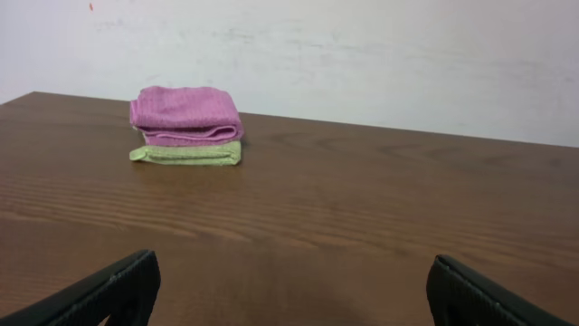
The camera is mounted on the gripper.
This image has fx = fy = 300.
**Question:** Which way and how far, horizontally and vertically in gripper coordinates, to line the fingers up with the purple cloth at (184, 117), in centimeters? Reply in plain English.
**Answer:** To line the gripper up with the purple cloth at (184, 117) in its own frame, it should move 15.7 centimeters to the left and 5.6 centimeters down.

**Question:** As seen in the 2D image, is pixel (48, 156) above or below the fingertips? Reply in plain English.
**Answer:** In the 2D image, pixel (48, 156) is above the fingertips.

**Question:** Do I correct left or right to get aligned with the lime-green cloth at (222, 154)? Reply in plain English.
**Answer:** The lime-green cloth at (222, 154) lies to the gripper's left.

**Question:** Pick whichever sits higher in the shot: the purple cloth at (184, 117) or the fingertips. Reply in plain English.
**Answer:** In the shot, the purple cloth at (184, 117) appears higher than the fingertips.

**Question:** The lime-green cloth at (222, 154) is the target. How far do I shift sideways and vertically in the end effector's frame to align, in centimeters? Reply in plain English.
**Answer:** The alignment correction needed for the lime-green cloth at (222, 154) in the tool frame is 10.4 centimeters to the left and 10.9 centimeters down.

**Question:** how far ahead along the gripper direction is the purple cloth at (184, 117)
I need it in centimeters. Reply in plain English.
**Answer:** Depth-wise, along the approach, the purple cloth at (184, 117) lies in front of the fingers by 34.4 centimeters.

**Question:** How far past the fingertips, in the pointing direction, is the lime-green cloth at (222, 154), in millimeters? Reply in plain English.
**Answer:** The approach-axis offset between the TCP and the lime-green cloth at (222, 154) is 330 millimeters.

